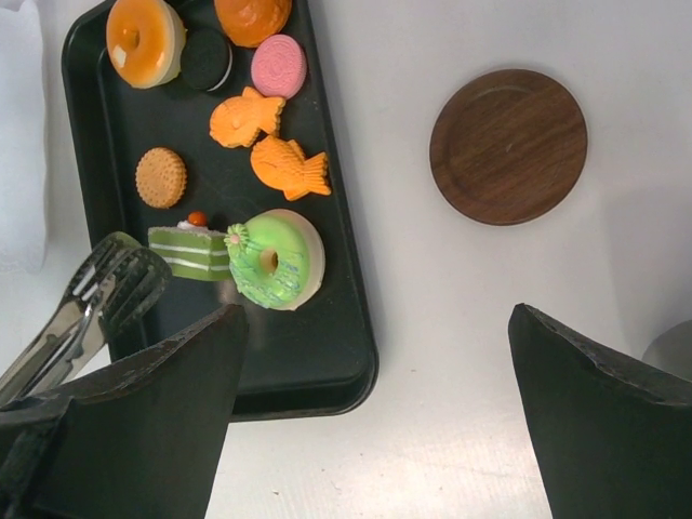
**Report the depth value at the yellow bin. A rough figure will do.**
I can't answer that: there isn't a yellow bin in the photo.

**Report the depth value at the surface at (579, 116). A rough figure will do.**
24 cm.

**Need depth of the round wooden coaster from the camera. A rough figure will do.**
26 cm.

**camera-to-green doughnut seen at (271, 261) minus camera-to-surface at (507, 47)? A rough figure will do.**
6 cm.

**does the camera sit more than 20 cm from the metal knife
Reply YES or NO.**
I can't answer that: there isn't a metal knife in the photo.

